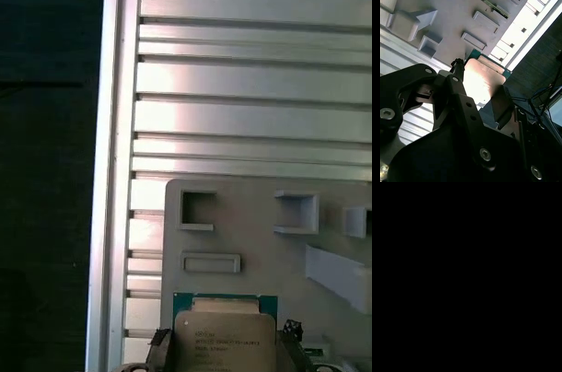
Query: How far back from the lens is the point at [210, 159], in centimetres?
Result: 37 cm
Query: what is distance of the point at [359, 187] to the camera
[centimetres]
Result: 36 cm
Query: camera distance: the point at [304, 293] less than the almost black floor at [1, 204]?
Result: yes
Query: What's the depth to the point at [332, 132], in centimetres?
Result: 37 cm
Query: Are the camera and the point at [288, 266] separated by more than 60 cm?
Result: no
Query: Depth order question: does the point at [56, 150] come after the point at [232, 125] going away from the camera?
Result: yes
